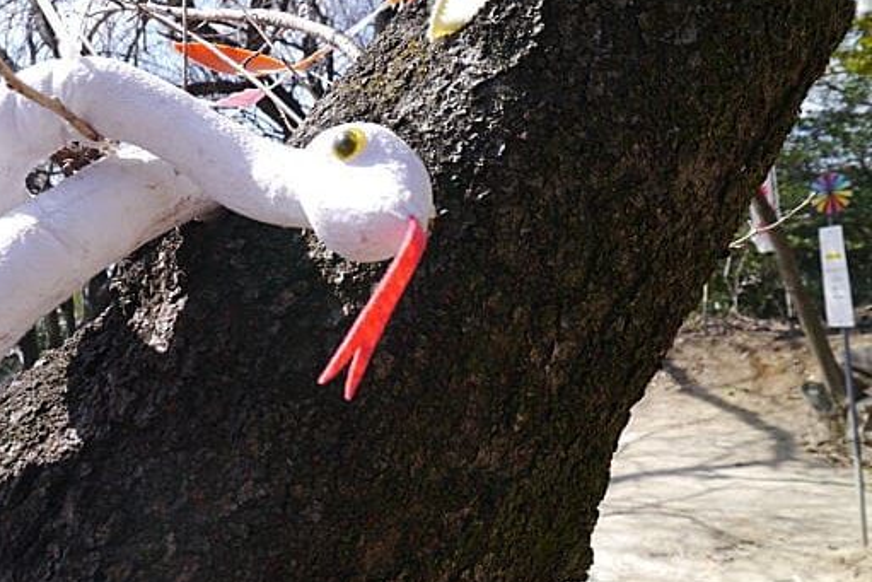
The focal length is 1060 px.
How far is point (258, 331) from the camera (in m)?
1.131
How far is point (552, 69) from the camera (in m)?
1.148
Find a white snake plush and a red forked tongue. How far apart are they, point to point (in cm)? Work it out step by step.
White snake plush: at (91, 238), depth ~ 109.6 cm
Red forked tongue: at (376, 313), depth ~ 84.2 cm
Offset in the image plane ~ 28.3 cm
Depth offset = 109.6 - 84.2 = 25.4 cm
Total distance = sqrt(offset in the image plane**2 + depth offset**2) = sqrt(28.3**2 + 25.4**2) = 38.0 cm
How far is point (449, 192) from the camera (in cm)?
113.1
